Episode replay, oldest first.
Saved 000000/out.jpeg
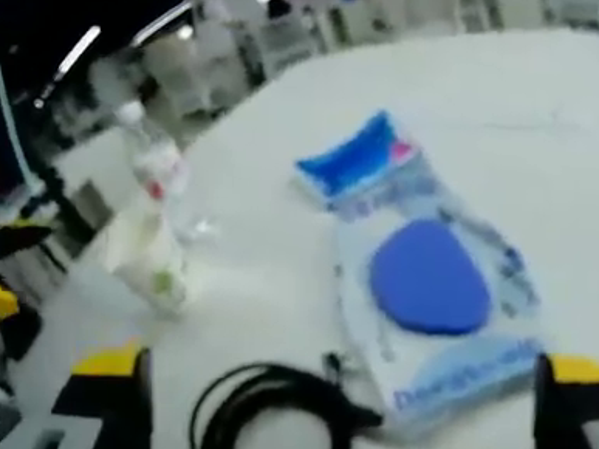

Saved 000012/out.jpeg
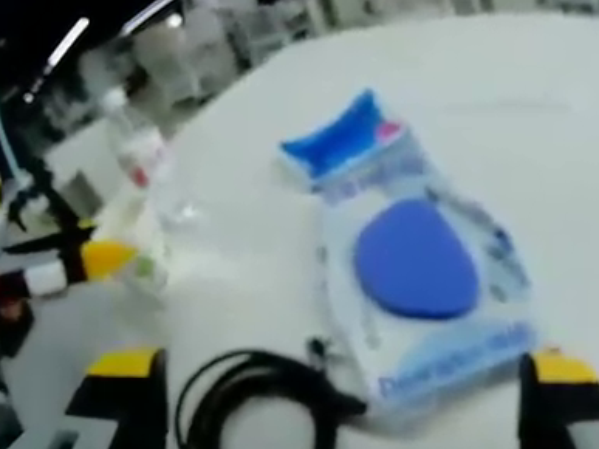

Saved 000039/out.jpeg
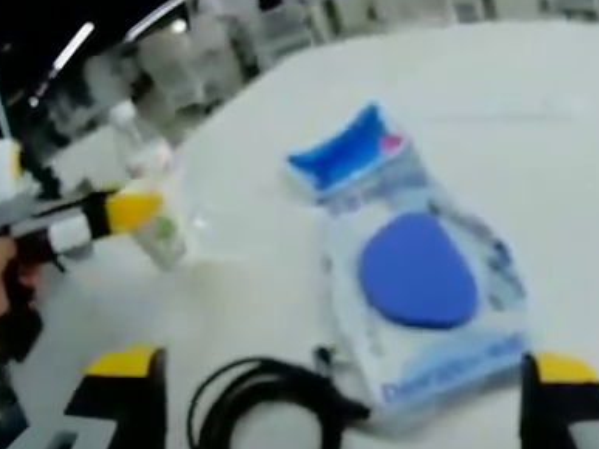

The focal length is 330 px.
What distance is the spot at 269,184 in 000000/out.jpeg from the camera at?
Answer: 0.423 meters
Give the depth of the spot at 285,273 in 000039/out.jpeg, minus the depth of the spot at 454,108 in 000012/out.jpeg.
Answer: -0.064 meters
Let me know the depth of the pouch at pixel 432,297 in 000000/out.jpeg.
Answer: 0.199 meters
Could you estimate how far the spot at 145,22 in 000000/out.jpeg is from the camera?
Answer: 4.035 meters
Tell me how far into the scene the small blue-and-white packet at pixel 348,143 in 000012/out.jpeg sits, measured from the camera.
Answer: 0.350 meters
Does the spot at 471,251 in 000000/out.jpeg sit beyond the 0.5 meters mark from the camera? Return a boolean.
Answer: false
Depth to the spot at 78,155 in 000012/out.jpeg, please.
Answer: 1.626 meters
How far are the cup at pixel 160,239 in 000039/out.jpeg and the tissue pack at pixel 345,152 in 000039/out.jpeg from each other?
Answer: 0.217 meters
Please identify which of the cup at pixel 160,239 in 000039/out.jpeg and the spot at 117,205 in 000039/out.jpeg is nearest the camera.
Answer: the spot at 117,205 in 000039/out.jpeg
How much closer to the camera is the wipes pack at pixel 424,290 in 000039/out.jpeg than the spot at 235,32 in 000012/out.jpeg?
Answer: 2.787 meters
